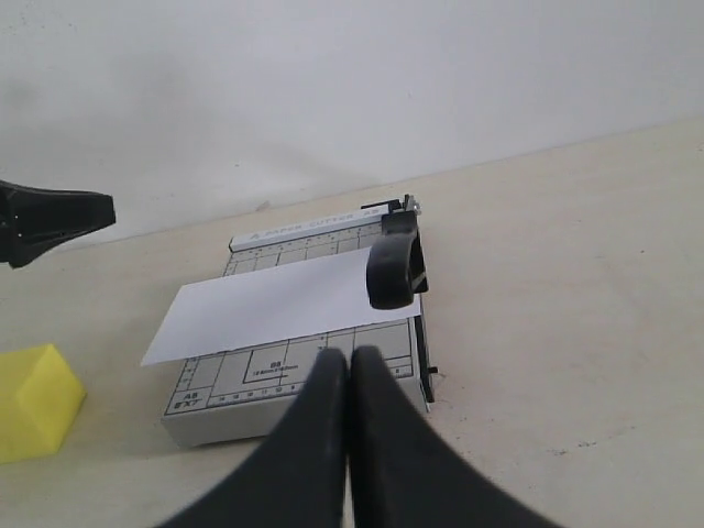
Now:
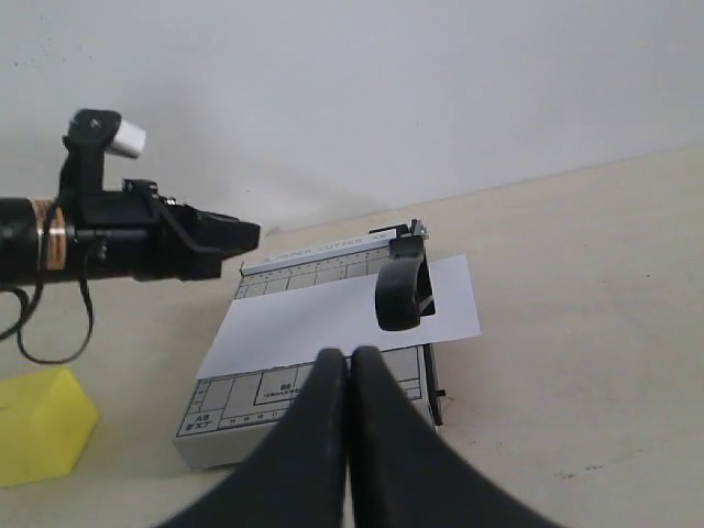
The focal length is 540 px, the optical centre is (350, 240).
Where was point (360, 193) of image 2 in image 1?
[351, 167]
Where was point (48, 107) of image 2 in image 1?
[28, 76]
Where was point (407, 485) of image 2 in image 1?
on the gripper
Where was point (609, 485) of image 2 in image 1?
[602, 462]
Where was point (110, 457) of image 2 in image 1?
[97, 434]
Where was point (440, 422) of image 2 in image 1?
[432, 399]
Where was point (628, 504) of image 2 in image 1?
[621, 481]
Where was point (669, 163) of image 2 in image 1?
[665, 137]
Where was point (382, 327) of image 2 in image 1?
[373, 305]
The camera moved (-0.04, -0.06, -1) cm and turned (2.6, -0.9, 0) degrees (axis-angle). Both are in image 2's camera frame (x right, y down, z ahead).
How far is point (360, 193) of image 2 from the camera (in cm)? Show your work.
Same point in image 1: (351, 167)
Lens distortion: small
Without the rotation = (351, 167) rotated by (-2.6, 0.9, 0) degrees = (359, 192)
Disparity in x = 359 - 360 = -1 px, too small to triangulate
Estimated depth: about 66.2 cm
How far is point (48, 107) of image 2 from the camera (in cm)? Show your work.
Same point in image 1: (28, 76)
Lens distortion: small
Without the rotation = (28, 76) rotated by (-2.6, 0.9, 0) degrees = (43, 104)
Disparity in x = 43 - 48 = -5 px, too small to triangulate
Estimated depth: about 63.1 cm
